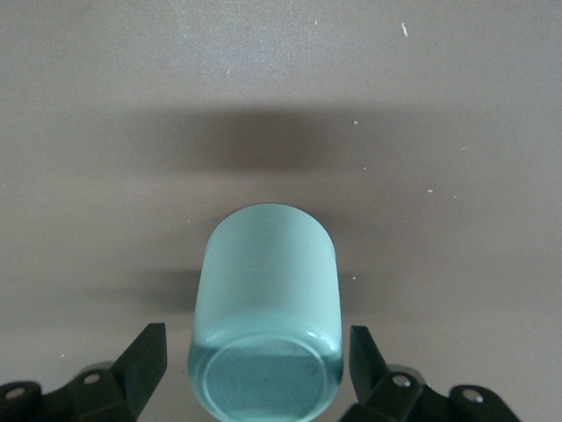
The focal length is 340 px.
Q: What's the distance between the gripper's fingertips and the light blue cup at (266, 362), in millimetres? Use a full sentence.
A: The gap between the jaw tips and the light blue cup at (266, 362) is about 54 millimetres.
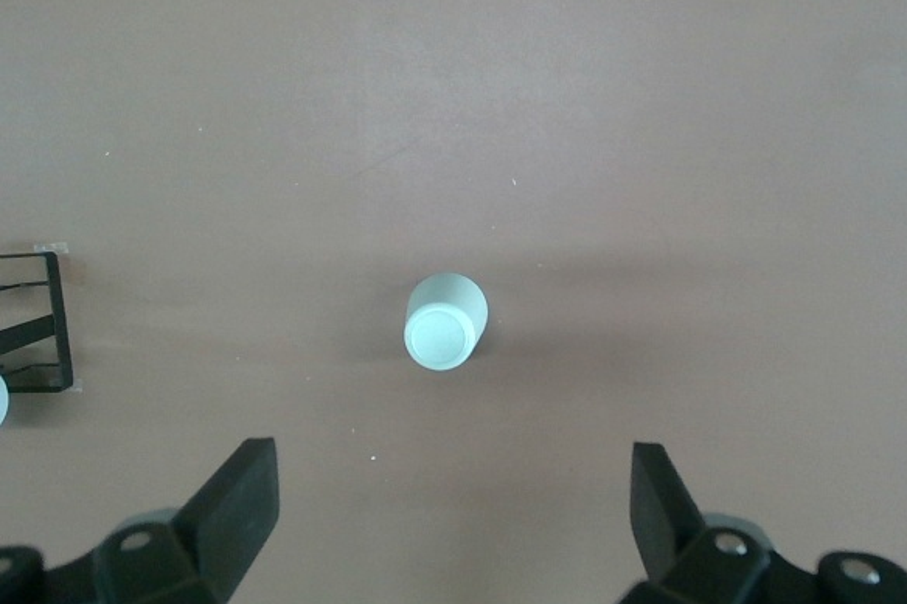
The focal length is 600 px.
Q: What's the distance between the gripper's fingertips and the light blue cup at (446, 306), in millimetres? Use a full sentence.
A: The gap between the jaw tips and the light blue cup at (446, 306) is about 312 millimetres.
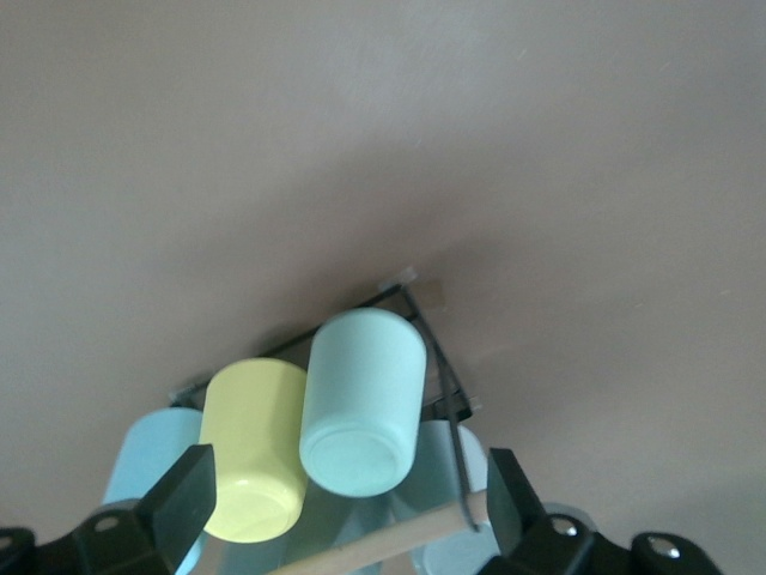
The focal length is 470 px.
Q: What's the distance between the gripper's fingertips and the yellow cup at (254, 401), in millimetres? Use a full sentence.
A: The gap between the jaw tips and the yellow cup at (254, 401) is about 119 millimetres.
